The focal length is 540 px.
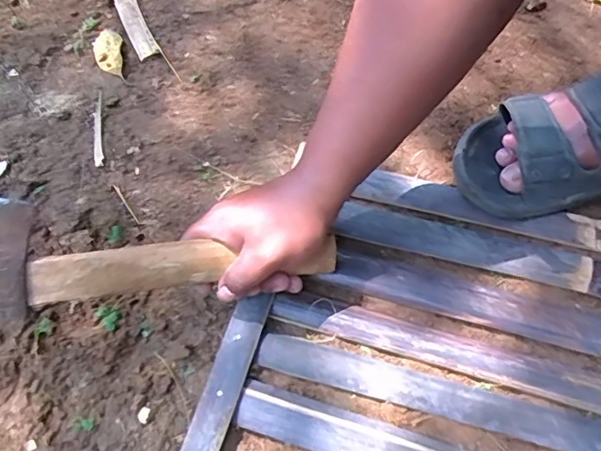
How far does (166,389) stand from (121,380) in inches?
1.67

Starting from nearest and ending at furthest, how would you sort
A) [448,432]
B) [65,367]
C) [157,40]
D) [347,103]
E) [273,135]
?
[347,103] < [448,432] < [65,367] < [273,135] < [157,40]

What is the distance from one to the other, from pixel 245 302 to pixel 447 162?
0.249 metres

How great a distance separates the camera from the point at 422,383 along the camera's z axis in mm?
432

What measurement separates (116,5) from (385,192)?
415mm

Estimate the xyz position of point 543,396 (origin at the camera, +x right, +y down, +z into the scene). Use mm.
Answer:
(191, 134, 426)

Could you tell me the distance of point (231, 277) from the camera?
0.420 m

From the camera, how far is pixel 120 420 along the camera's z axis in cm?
44.1

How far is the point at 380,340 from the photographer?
450 millimetres

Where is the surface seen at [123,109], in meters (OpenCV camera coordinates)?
(-0.196, -0.129, 0.597)

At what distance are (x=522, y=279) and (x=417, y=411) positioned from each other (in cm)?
15.1

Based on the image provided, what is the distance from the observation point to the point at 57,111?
23.72 inches

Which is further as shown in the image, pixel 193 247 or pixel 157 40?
pixel 157 40

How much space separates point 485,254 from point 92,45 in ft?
1.689

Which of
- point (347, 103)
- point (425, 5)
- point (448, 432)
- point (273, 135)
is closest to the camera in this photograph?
point (425, 5)

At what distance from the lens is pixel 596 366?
1.437ft

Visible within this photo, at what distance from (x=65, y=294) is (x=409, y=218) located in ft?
0.978

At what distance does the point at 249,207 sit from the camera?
0.411 m

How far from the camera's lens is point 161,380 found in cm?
45.3

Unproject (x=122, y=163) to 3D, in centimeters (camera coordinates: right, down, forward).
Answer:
(-18.7, -6.5, 56.9)

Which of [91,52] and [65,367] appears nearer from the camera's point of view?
[65,367]

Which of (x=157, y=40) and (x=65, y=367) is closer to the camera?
(x=65, y=367)

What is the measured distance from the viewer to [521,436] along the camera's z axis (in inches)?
16.13
